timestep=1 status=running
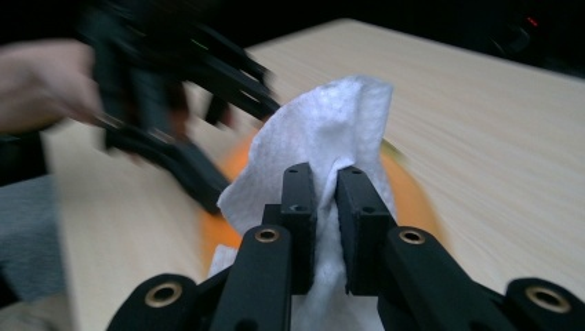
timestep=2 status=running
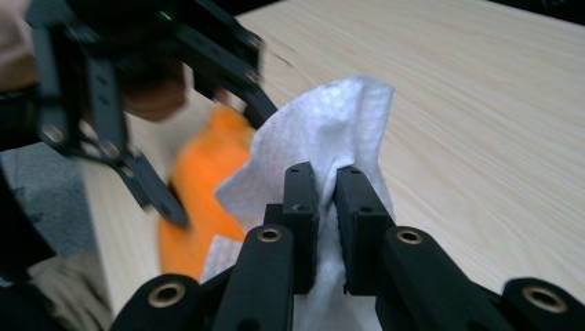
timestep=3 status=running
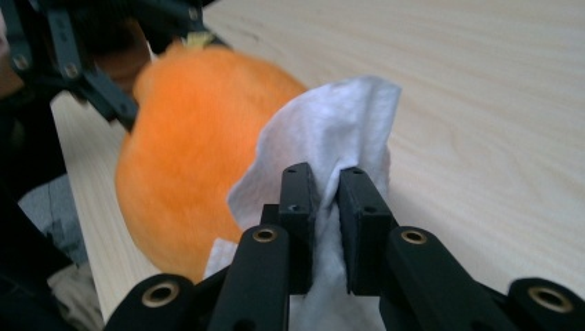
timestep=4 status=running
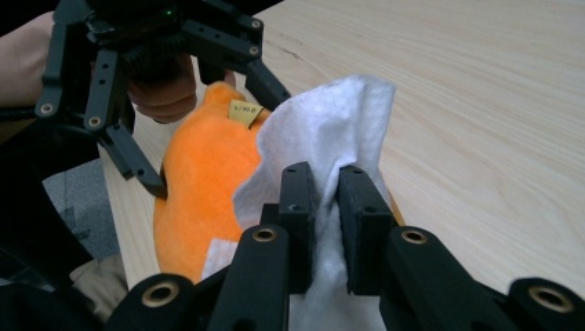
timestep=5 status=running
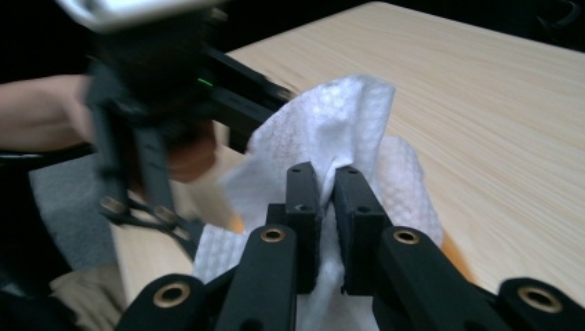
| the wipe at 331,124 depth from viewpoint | 4.2 in |
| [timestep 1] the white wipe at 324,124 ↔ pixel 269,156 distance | 0.9 in |
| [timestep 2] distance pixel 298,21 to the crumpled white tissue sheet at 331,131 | 17.1 in |
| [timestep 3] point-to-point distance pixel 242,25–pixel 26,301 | 16.0 in |
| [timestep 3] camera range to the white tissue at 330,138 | 3.9 in |
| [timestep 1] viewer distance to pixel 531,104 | 14.1 in |
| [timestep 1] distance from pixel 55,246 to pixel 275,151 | 52.4 in |
